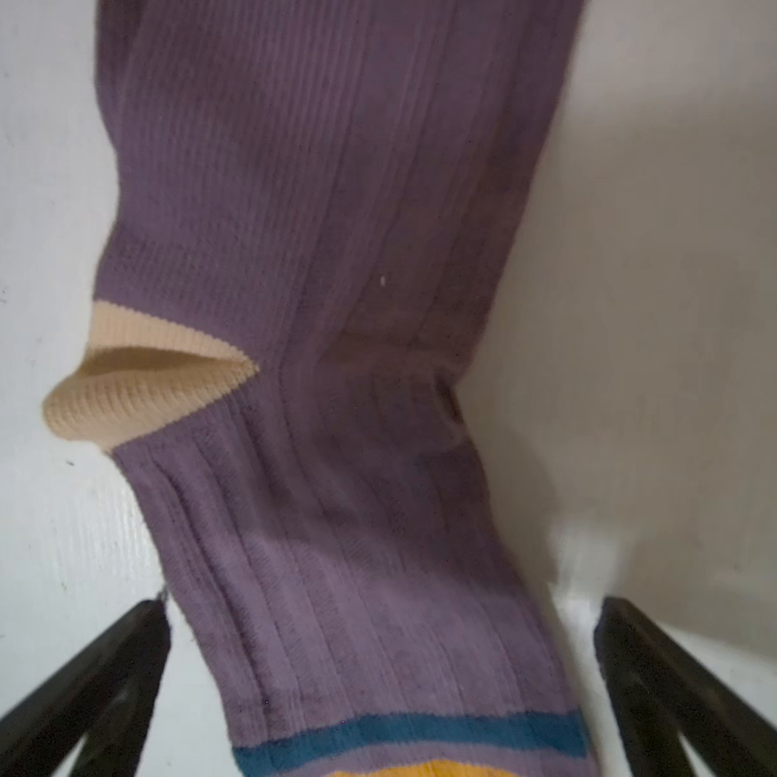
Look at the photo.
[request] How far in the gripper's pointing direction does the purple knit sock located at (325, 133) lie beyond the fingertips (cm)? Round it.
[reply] 3
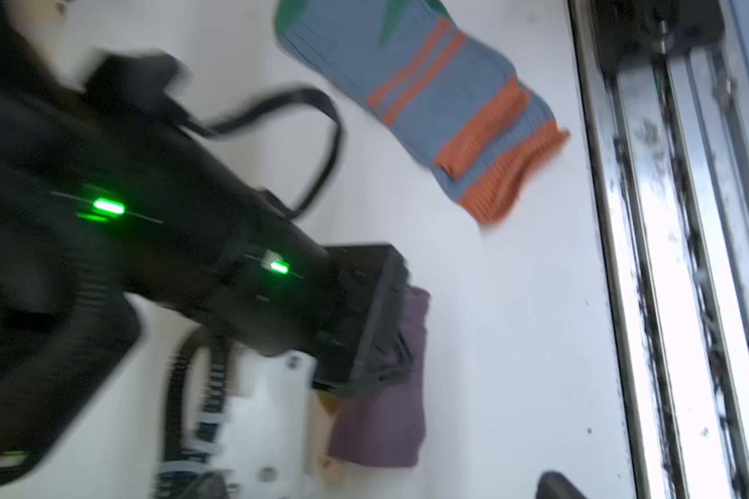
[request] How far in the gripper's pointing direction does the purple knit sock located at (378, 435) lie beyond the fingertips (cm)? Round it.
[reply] 11
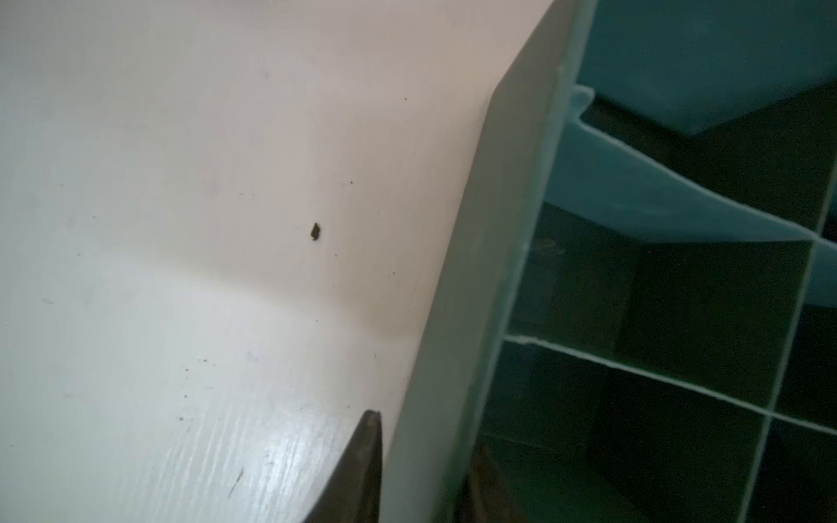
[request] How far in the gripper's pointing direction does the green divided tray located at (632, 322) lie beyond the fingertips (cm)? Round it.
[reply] 7
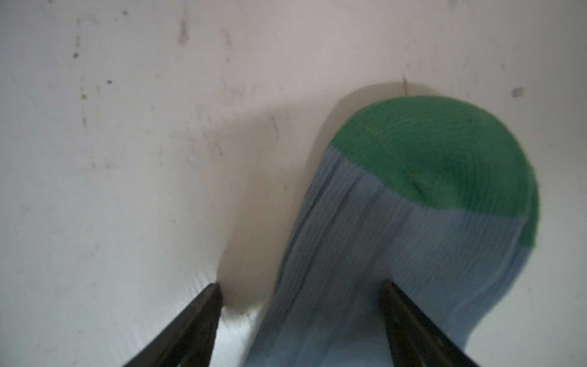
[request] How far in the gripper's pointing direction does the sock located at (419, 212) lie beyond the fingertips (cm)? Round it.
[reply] 1
